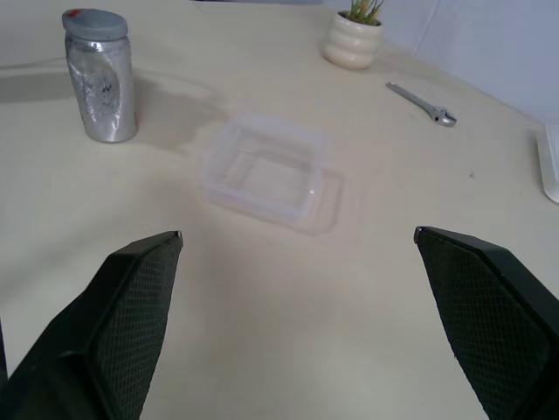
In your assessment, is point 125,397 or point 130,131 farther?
point 130,131

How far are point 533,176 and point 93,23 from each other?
568mm

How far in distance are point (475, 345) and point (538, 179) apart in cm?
52.8

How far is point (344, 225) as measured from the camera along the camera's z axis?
33.8cm

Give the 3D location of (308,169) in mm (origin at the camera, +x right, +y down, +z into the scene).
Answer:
(39, -43, 392)

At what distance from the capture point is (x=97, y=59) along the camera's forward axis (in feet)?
0.998

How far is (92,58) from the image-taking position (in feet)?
0.993

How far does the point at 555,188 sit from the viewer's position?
17.67 inches

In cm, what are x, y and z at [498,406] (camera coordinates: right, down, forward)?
(4.3, 3.9, 6.6)

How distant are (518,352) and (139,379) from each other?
0.073m

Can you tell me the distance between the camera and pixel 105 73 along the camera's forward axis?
1.030 ft

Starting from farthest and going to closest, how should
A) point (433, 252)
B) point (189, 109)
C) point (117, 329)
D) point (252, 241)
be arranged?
point (189, 109)
point (252, 241)
point (433, 252)
point (117, 329)

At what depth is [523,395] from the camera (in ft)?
0.198

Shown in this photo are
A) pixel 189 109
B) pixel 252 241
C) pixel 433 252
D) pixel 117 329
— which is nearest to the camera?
pixel 117 329

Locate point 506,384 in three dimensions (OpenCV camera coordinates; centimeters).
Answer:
(4.4, 3.4, 6.5)

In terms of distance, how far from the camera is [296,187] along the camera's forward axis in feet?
1.195

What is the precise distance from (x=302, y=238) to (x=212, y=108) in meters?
0.234

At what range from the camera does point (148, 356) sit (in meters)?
0.076

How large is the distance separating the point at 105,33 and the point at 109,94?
0.054 meters

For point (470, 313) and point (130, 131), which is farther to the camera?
point (130, 131)

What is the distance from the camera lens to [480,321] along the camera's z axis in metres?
0.072

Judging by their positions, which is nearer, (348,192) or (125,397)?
(125,397)

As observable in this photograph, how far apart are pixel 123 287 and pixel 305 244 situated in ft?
0.820
